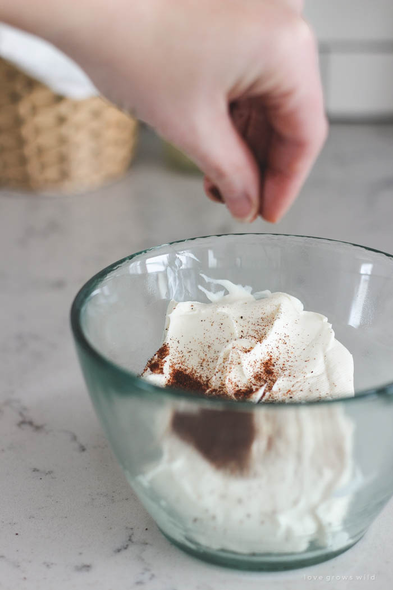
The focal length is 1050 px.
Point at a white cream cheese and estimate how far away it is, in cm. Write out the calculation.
Position in the image: (281, 434)
Edges: (246, 287), (264, 552)
Apparent span = sqrt((264 - 246)^2 + (552 - 287)^2) = 266 px
Real span ≈ 10.8 cm
Depth = focal length * real span / apparent span = 1050 * 10.8 / 266 = 42.6 cm
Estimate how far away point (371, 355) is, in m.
0.527
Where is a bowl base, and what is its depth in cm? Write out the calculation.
Position in the image: (259, 558)
Edges: (161, 532), (352, 546)
Apparent span = sqrt((352 - 161)^2 + (546 - 532)^2) = 192 px
Real span ≈ 8.1 cm
Depth = focal length * real span / apparent span = 1050 * 8.1 / 192 = 44.3 cm
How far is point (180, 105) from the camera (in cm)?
40.8
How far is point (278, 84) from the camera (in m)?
0.406
